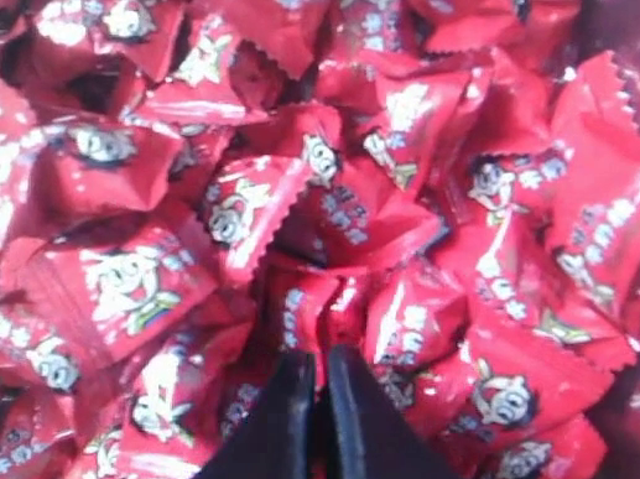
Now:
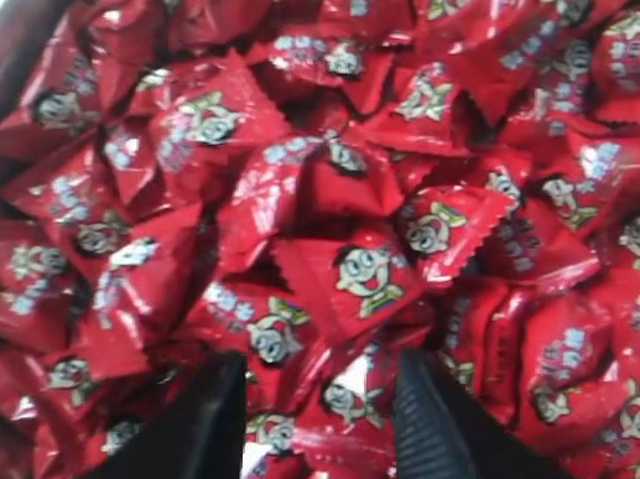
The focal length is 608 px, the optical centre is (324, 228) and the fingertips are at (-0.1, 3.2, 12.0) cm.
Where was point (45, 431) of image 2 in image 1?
out of view
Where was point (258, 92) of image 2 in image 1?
out of view
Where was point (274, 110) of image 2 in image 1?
[16, 98]
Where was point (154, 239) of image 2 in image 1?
out of view
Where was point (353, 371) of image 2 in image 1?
[154, 389]
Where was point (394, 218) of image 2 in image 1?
[197, 203]
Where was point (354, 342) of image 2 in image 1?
[127, 363]
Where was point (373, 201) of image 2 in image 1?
[134, 194]
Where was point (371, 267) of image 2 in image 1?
[137, 275]
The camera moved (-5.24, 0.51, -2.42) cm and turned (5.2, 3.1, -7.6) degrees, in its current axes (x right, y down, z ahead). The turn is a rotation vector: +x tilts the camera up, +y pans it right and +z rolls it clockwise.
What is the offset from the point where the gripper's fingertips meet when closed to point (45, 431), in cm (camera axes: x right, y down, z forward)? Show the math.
Match in image 1: out of view, so can't triangulate
Depth by eye ≈ 16.1 cm
Right of the camera = (x - centre x) * depth / focal length = (45 - 324) * 16.1 / 608 = -7.4 cm
Down from the camera = (y - centre y) * depth / focal length = (431 - 228) * 16.1 / 608 = 5.4 cm
From the fingertips = (right, down, depth) - fingertips = (-7.4, 5.4, 16.1) - (-0.1, 3.2, 12.0) = (-7.3, 2.2, 4.1) cm
Between the fingers? no
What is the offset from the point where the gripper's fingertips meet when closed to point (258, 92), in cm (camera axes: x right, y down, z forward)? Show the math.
Match in image 1: out of view, so can't triangulate
Depth by eye ≈ 15.2 cm
Right of the camera = (x - centre x) * depth / focal length = (258 - 324) * 15.2 / 608 = -1.6 cm
Down from the camera = (y - centre y) * depth / focal length = (92 - 228) * 15.2 / 608 = -3.4 cm
From the fingertips = (right, down, depth) - fingertips = (-1.6, -3.4, 15.2) - (-0.1, 3.2, 12.0) = (-1.5, -6.6, 3.2) cm
Between the fingers? no
